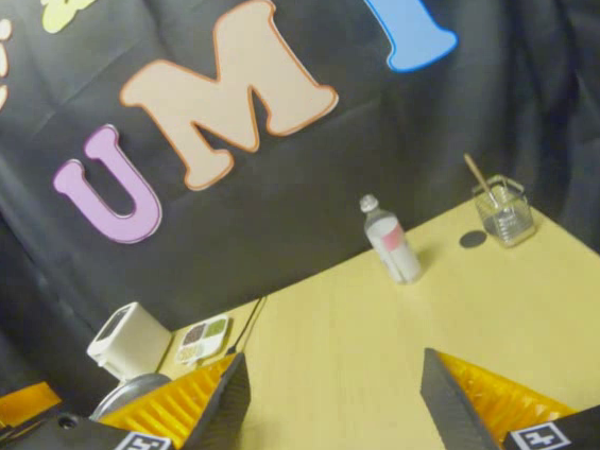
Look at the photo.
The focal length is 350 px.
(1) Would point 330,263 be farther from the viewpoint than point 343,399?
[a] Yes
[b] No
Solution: a
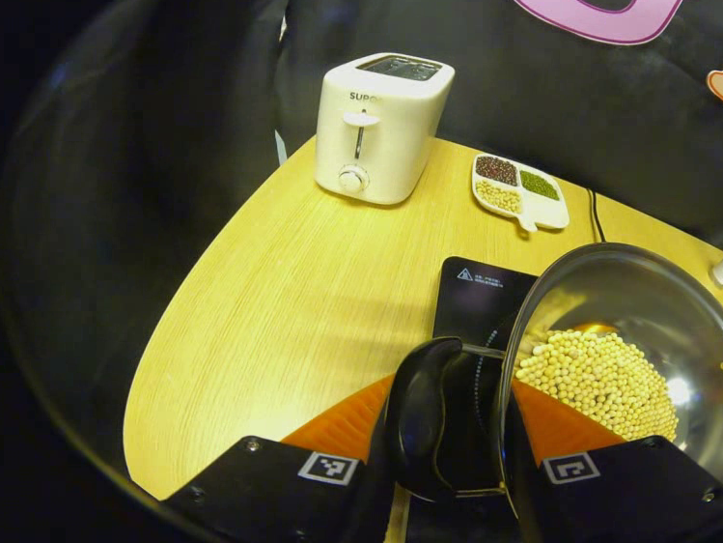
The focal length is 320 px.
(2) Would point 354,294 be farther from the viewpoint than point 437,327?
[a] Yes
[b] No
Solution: a
